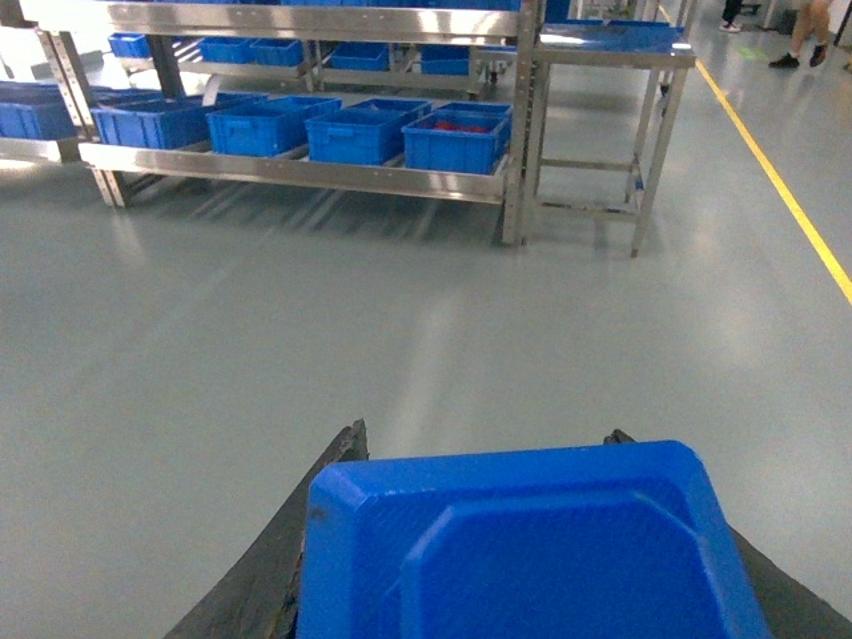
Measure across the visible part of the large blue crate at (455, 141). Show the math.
Physical size: about 39.2 cm
Opposite edges: (404, 138), (504, 145)
Size in the image = sqrt((504 - 404)^2 + (145 - 138)^2) = 100 px
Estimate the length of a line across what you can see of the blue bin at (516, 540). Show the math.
Physical size: about 4.9 cm
Opposite edges: (306, 540), (732, 540)
Size in the image = 732 - 306 = 426 px
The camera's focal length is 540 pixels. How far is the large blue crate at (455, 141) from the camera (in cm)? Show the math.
Depth = focal length * physical size / size in the image = 540 * 39.2 / 100 = 211.7 cm
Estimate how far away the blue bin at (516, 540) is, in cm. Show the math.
Depth = focal length * physical size / size in the image = 540 * 4.9 / 426 = 6.2 cm
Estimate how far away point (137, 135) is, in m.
2.254
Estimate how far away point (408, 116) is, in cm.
237.1
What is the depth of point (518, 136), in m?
2.020
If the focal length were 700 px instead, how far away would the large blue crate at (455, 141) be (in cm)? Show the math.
Depth = focal length * physical size / size in the image = 700 * 39.2 / 100 = 274.4 cm
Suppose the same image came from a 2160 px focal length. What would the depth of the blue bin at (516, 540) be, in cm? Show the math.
Depth = focal length * physical size / size in the image = 2160 * 4.9 / 426 = 24.8 cm
